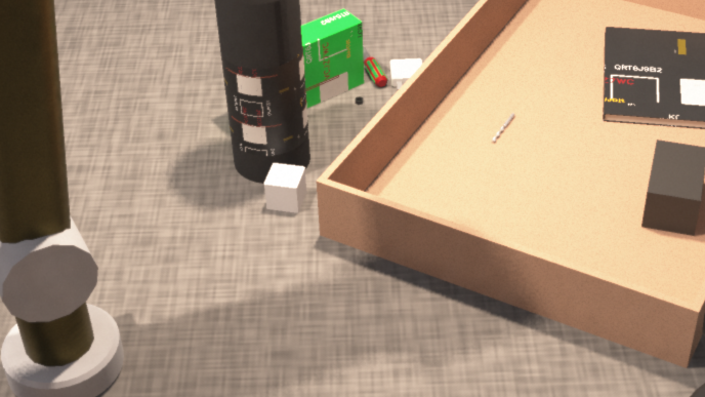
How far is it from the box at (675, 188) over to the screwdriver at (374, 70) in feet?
Around 1.4 ft, point to point.
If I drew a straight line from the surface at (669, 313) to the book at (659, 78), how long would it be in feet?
About 1.5 ft, straight-line.
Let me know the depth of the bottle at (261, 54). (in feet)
The bottle at (261, 54) sits about 4.1 ft away.
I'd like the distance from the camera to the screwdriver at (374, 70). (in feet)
Roughly 4.9 ft.
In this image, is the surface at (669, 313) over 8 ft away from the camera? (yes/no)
no
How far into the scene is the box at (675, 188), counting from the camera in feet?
The box at (675, 188) sits about 4.1 ft away.
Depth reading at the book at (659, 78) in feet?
It's about 4.8 ft away.
